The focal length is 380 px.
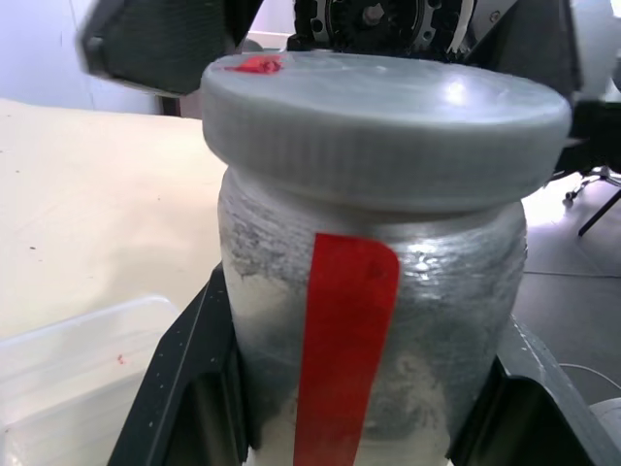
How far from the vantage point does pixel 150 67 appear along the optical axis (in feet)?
0.229

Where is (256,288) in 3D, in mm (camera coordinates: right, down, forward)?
(-8, 8, 56)

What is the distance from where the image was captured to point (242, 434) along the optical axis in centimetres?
6.6

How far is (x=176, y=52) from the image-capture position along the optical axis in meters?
0.073

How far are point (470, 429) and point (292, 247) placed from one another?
44 millimetres

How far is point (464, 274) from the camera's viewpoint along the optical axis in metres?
0.055

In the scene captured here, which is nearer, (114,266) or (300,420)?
(300,420)

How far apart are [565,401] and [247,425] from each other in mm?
51

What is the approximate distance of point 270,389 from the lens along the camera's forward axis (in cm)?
6.0

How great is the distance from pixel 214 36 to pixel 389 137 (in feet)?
0.160

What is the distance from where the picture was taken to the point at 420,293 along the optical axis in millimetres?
54

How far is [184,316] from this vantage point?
0.068 meters

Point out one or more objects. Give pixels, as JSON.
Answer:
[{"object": "jar", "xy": [378, 330]}, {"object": "clear box", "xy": [69, 359]}]

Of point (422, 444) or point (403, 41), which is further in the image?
point (403, 41)

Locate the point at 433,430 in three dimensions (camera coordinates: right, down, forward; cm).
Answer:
(2.0, 3.1, 6.1)

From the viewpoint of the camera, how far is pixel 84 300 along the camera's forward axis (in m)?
0.279

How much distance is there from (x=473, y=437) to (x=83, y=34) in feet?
0.318
